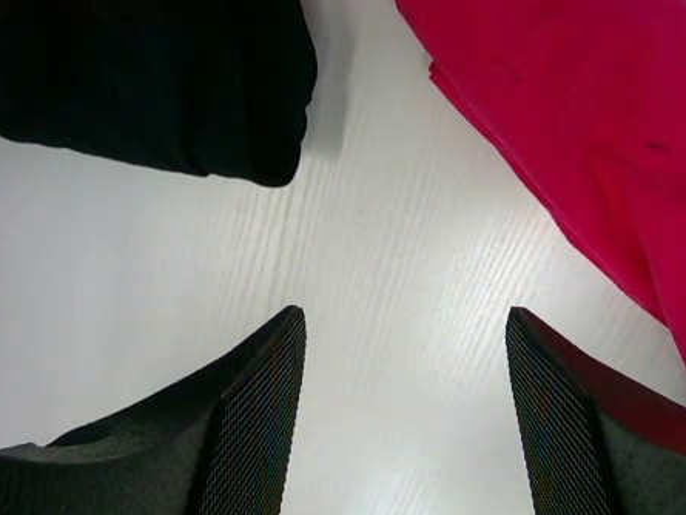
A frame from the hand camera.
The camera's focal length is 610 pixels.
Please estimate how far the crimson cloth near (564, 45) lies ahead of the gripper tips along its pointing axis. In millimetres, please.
155
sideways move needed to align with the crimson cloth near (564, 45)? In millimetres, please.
right: 69
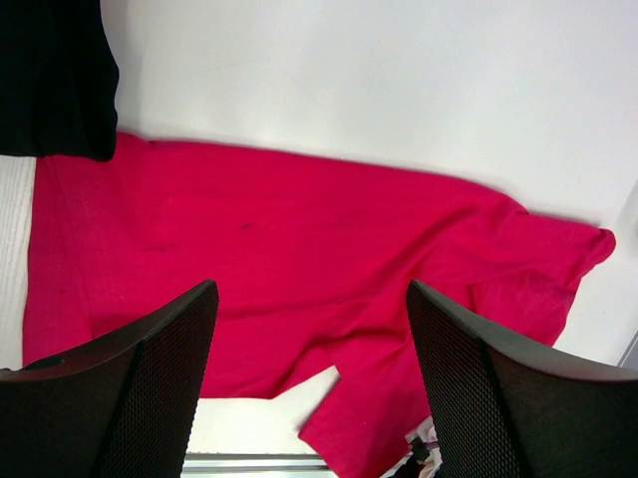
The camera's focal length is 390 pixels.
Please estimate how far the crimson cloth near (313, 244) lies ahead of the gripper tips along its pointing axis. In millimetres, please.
169
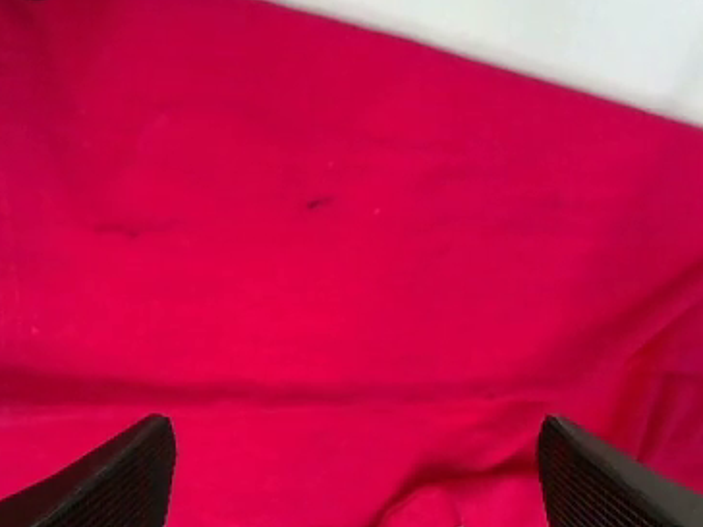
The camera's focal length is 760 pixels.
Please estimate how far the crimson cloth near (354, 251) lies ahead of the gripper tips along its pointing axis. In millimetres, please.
164
